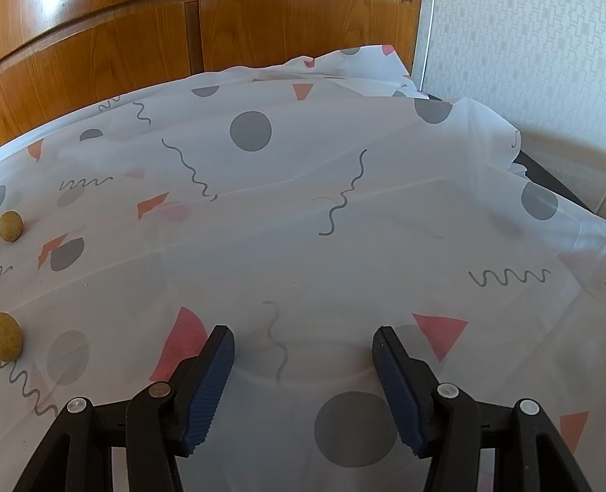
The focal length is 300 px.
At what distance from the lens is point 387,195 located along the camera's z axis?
0.621 ft

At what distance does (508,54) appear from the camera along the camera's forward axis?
0.281m

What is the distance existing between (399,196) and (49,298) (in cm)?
23.1

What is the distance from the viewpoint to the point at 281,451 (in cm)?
8.6

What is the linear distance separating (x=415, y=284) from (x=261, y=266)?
78mm

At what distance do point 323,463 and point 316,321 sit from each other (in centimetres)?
6.1

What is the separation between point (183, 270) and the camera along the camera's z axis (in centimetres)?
14.4

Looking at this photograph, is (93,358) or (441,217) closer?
(93,358)

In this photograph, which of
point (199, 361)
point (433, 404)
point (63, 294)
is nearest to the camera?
point (433, 404)

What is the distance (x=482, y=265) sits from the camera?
151 mm

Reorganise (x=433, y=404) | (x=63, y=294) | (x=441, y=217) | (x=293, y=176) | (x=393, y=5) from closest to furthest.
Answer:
(x=433, y=404)
(x=63, y=294)
(x=441, y=217)
(x=293, y=176)
(x=393, y=5)

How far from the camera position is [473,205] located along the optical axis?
7.46 inches

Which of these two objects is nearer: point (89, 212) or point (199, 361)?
point (199, 361)

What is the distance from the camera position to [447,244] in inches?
6.37

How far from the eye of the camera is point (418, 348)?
0.382 ft

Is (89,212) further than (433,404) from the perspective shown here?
Yes

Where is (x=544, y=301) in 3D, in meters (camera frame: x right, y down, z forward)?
(0.143, 0.032, 0.131)

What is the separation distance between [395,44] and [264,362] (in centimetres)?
53.8

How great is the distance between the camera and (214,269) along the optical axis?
0.146m

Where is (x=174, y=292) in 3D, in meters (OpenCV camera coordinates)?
(-0.063, 0.023, 0.134)

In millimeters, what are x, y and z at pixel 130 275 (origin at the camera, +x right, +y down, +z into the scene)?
(-93, 15, 141)

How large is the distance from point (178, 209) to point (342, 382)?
5.66 inches

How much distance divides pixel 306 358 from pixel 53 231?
8.12 inches
